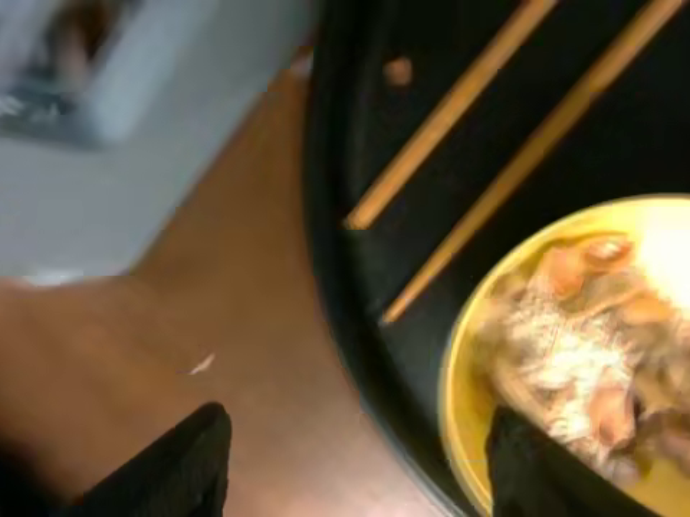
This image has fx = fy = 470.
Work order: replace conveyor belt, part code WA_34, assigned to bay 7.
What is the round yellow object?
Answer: It is a bowl with food in it.
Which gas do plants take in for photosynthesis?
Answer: Carbon dioxide
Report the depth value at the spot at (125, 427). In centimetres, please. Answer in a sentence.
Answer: The range from the camera to the spot at (125, 427) is 22.3 cm.
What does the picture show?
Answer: A yellow bowl of food and two thin wooden sticks that look like chopsticks rest on a round black tray, with dark gripper fingers at the bottom edge and a blurry pale grey object at the upper left.
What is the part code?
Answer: The part code is WA_34.
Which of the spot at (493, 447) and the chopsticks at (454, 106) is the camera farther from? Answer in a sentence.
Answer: Between the spot at (493, 447) and the chopsticks at (454, 106), the more distant from the lens is the chopsticks at (454, 106).
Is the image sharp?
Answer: No, the image is rather blurry, especially towards the left side.
